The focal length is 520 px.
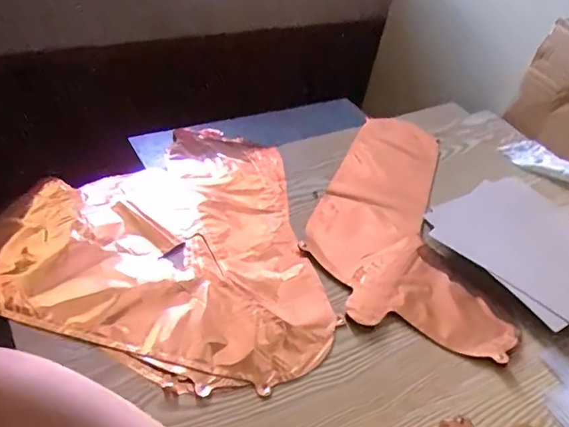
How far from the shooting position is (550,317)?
1.861ft

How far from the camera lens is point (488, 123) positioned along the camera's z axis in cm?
90.1

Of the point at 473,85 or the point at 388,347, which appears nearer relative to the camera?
the point at 388,347

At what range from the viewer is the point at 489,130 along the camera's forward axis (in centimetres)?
88.2

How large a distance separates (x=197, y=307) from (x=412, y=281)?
0.24 meters

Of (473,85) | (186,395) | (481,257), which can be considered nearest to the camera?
(186,395)

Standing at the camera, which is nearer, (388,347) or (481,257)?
(388,347)

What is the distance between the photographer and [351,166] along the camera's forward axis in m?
0.74

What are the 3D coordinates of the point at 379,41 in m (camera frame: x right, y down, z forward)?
(0.224, -0.406, 1.236)

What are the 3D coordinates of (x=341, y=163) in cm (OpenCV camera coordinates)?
(8.1, -7.1, 73.8)

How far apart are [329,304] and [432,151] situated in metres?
0.36

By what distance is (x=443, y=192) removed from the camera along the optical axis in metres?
0.74

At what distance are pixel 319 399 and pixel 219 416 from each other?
0.09m

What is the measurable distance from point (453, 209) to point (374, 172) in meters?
0.12

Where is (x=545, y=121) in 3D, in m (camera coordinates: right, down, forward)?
(0.415, -0.146, 0.851)

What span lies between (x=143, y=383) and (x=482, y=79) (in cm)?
129.6

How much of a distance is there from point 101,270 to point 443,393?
1.179 feet

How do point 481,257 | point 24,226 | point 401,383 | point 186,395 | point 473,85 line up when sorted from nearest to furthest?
point 186,395
point 401,383
point 24,226
point 481,257
point 473,85

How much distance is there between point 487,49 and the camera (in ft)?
4.57

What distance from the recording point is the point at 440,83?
1.42m

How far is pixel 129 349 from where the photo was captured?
473 mm

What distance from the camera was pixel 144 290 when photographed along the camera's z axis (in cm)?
52.6

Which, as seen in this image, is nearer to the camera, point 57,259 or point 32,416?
point 32,416
